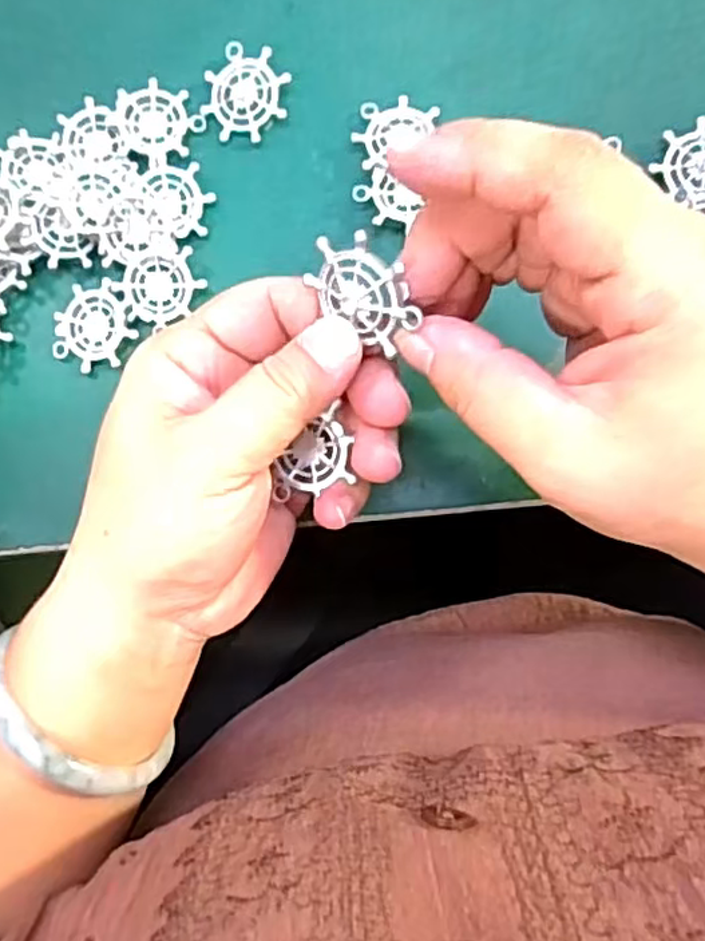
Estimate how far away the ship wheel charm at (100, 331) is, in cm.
29.0
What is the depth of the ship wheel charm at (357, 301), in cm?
19.8
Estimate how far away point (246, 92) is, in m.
0.284
